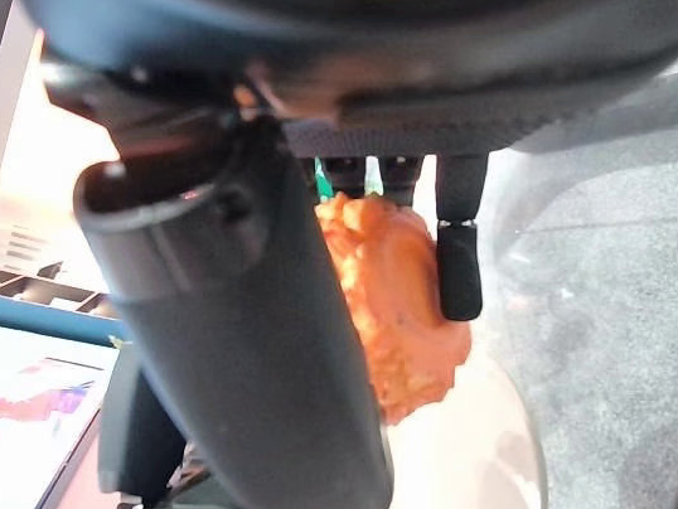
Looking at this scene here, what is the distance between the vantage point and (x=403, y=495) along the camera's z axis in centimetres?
30.5

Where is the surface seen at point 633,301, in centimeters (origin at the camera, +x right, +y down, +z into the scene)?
(39.7, 6.4, 48.6)

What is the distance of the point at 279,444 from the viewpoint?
0.066 meters

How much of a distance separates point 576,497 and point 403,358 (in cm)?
57.5

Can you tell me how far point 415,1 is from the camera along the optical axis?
0.042 m

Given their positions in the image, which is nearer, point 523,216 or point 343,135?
point 343,135

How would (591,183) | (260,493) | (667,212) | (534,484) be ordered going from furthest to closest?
(591,183), (667,212), (534,484), (260,493)

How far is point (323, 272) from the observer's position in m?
0.066

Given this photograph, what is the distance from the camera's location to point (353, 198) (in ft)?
0.430

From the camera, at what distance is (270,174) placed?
0.055m

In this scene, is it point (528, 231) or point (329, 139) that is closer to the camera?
point (329, 139)

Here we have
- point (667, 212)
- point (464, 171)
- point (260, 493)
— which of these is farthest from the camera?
point (667, 212)

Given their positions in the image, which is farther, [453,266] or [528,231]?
[528,231]

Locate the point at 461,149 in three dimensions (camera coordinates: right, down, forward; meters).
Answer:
(0.026, -0.022, 0.078)

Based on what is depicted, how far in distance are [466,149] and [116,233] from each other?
6.4 cm

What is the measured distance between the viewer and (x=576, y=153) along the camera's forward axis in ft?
2.062

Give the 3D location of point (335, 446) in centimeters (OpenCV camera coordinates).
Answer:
(0.0, 3.7, 7.2)

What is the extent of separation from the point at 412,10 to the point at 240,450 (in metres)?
0.068

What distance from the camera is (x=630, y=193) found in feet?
1.724

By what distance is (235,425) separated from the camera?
62 millimetres

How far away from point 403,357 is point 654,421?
1.666ft

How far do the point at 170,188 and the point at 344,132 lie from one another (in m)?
0.032

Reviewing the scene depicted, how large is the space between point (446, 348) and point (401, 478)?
25.1 cm
